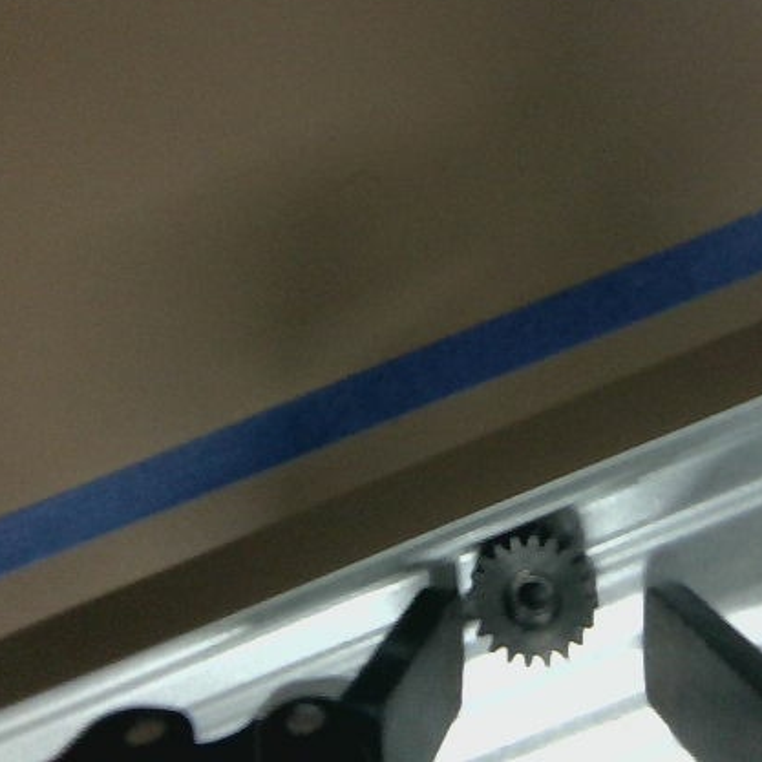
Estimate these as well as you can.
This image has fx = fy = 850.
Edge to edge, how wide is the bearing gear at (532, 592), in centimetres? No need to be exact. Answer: I'd say 2 cm.
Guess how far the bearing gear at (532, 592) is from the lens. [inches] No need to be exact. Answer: The depth is 6 in.
